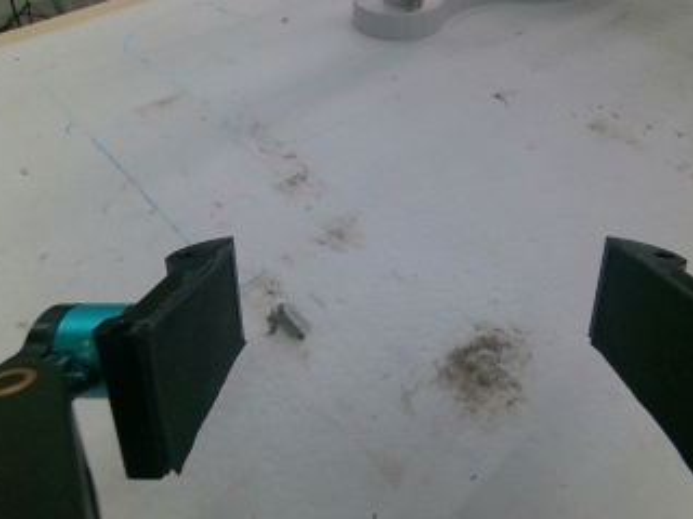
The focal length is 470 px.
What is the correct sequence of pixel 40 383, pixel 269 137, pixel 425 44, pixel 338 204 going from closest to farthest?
1. pixel 40 383
2. pixel 338 204
3. pixel 269 137
4. pixel 425 44

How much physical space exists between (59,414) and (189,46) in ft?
0.951

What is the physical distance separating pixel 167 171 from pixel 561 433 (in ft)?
0.629

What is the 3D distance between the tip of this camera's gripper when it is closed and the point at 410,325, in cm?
5.1

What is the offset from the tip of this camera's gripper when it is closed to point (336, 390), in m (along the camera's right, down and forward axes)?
(-0.019, 0.034, 0.035)

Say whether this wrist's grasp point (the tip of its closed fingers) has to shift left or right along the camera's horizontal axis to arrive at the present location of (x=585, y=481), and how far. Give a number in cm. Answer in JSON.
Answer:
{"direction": "right", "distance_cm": 5.0}

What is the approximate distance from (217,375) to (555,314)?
119 millimetres

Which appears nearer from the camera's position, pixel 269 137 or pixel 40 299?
pixel 40 299

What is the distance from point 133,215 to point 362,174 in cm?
10.0

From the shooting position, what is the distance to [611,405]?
13.9 cm

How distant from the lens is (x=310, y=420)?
142 mm

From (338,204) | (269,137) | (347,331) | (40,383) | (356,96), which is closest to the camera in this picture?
(40,383)

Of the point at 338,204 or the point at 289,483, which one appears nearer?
the point at 289,483

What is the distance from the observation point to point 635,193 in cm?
19.6

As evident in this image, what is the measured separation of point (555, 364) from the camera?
0.149 metres

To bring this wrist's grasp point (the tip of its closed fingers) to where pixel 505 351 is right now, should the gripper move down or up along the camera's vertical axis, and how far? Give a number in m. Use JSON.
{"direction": "down", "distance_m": 0.023}

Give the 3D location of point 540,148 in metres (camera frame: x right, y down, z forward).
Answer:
(0.093, -0.053, 0.219)

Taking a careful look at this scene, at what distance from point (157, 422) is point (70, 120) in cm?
23.3

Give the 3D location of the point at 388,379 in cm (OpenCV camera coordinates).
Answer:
(1.4, 3.8, 14.9)

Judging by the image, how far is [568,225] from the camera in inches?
7.34

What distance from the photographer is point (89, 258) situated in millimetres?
188

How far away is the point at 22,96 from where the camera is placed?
0.880 ft

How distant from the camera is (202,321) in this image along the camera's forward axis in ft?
0.286

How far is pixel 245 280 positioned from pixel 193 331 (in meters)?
0.095

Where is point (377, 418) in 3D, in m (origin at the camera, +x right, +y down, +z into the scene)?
(0.010, 0.048, 0.141)

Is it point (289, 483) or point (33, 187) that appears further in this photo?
point (33, 187)

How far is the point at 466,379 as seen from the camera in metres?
0.148
